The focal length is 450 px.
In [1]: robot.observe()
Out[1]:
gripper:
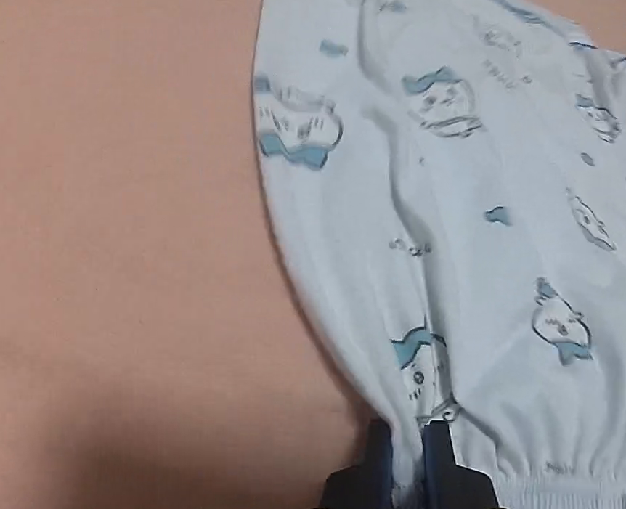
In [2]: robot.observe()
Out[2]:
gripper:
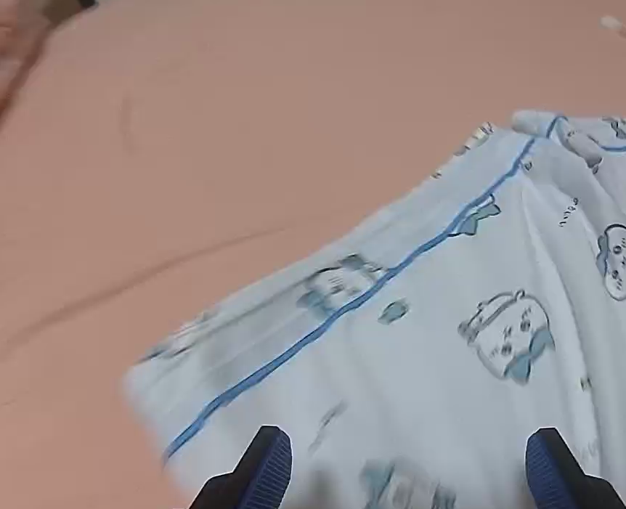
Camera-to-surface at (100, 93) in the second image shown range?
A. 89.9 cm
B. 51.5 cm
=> B
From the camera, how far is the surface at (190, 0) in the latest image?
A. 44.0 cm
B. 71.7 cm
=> B
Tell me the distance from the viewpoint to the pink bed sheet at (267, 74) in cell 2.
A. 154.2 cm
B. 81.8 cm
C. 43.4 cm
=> C
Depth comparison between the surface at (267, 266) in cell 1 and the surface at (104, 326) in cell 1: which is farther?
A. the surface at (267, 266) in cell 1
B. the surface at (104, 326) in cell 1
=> A
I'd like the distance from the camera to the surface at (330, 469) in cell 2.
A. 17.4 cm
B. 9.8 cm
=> A
